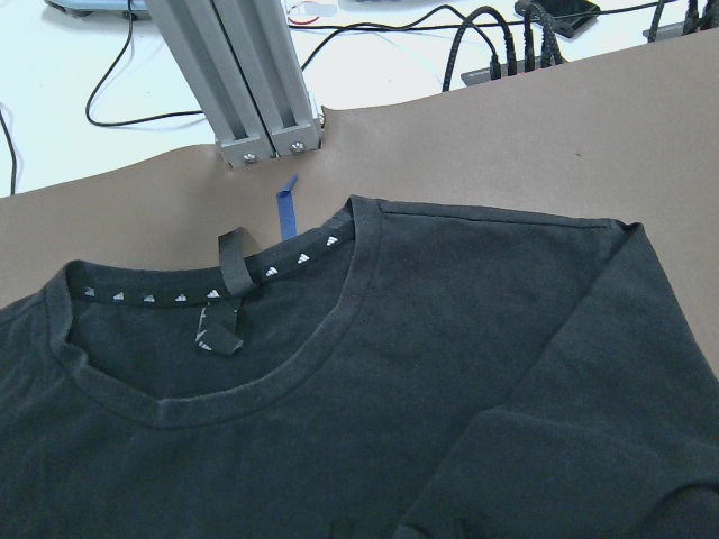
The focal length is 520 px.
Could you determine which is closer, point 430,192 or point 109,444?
point 109,444

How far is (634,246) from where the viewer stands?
0.28 metres

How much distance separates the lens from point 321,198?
33.2 cm

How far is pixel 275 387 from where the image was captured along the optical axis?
270mm

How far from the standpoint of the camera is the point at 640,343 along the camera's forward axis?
253mm

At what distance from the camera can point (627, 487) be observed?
0.22m

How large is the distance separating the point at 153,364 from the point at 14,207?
0.18 meters

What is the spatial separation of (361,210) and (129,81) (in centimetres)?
42.9

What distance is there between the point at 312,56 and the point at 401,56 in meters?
0.10

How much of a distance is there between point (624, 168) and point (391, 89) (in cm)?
27.6

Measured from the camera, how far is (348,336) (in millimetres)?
279

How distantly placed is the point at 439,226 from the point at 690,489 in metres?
0.17

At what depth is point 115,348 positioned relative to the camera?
0.30 meters

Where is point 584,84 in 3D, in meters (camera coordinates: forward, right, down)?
(0.347, 0.150, -0.123)

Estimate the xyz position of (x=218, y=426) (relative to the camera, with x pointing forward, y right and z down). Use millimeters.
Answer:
(265, -73, 81)

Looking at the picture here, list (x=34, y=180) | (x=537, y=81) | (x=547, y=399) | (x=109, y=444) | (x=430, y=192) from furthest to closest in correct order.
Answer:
(x=34, y=180) → (x=537, y=81) → (x=430, y=192) → (x=109, y=444) → (x=547, y=399)

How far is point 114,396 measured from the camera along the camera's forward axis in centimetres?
28.1

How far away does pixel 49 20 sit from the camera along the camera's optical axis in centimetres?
68.2

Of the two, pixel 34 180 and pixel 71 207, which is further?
pixel 34 180

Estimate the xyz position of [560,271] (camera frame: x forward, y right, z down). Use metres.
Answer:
(0.279, 0.107, 0.002)

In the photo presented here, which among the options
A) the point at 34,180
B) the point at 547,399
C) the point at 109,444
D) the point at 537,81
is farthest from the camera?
the point at 34,180

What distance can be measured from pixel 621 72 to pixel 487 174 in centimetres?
12.3

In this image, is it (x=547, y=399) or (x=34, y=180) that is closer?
(x=547, y=399)
